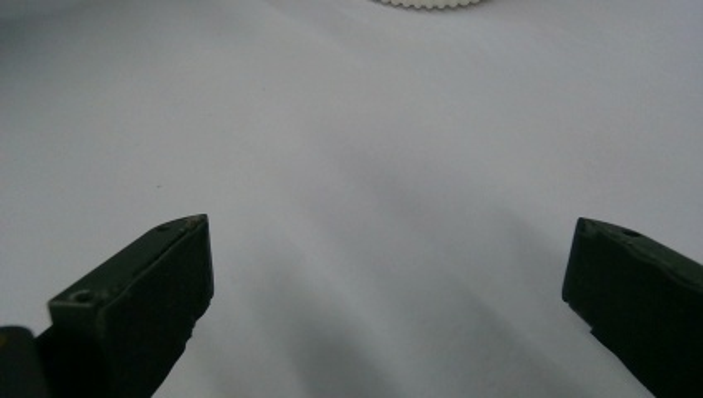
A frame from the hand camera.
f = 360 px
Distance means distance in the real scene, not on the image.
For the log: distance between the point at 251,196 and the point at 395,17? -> 14.5 cm.
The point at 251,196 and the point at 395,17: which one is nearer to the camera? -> The point at 251,196.
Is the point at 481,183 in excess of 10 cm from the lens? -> Yes.
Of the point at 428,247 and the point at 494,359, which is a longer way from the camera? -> The point at 428,247.
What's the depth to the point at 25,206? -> 16.2 cm.
